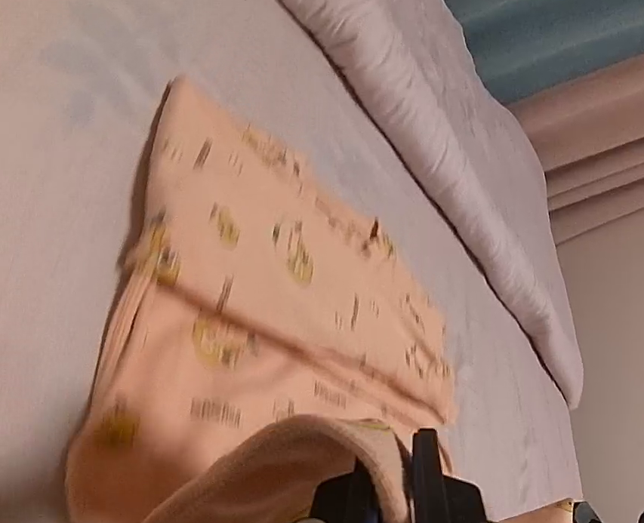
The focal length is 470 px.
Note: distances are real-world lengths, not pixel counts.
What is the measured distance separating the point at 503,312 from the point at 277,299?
0.652m

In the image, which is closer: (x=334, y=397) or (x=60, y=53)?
(x=60, y=53)

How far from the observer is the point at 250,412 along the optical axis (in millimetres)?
248

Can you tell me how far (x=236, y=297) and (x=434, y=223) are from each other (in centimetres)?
44.1

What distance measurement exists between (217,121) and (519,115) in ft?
4.561

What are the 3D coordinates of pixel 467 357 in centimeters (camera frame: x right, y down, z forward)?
(19.0, 12.5, 57.9)

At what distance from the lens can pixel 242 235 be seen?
30.2 cm

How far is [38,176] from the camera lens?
19.1cm

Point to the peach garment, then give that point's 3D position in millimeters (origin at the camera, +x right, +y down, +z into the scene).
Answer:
[272,300], at (-32, 25, 301)

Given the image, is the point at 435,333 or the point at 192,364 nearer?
the point at 192,364

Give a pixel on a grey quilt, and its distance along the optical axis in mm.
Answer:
[423, 81], 596 mm

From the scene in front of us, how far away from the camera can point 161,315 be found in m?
0.226

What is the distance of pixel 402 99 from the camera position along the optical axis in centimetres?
56.6

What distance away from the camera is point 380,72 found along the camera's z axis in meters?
0.543

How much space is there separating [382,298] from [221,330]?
0.206m

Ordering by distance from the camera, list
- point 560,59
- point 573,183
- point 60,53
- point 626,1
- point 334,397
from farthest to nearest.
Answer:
1. point 573,183
2. point 560,59
3. point 626,1
4. point 334,397
5. point 60,53

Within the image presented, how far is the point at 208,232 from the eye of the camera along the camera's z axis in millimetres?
276

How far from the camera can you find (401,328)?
43.4 centimetres

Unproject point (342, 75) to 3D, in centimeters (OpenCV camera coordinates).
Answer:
(1.8, -23.9, 56.5)
